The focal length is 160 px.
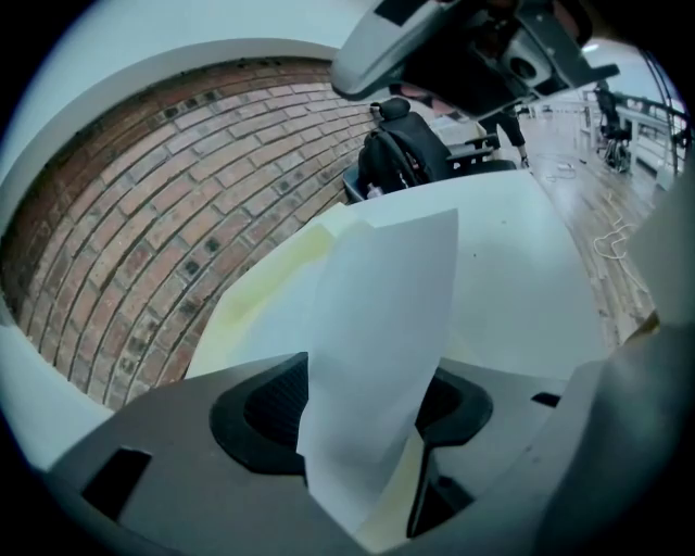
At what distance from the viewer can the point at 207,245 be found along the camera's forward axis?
34.2 cm

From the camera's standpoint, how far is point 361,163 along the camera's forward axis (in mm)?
569

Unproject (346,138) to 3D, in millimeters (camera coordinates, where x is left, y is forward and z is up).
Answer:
(14, 668, 684)

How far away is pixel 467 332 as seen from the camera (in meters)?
0.102

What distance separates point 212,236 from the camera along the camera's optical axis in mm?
348

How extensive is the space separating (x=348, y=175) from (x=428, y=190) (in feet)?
1.669

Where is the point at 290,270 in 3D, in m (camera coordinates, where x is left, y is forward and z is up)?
(0.102, 0.272, 0.010)

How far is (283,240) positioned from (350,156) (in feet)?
1.797

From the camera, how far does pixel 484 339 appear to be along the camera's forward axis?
0.302 feet

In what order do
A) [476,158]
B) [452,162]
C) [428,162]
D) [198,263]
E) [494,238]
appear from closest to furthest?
[494,238]
[198,263]
[476,158]
[452,162]
[428,162]

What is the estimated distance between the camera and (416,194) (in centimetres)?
28.3

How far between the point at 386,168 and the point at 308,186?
0.290 metres

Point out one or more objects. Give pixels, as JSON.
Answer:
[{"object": "sheet", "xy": [380, 325]}]

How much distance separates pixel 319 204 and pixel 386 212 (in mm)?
390

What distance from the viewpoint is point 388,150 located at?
1.578ft

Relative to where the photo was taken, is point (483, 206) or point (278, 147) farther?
point (278, 147)

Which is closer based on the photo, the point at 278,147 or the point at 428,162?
the point at 278,147

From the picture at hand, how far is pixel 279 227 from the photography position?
48.8 centimetres
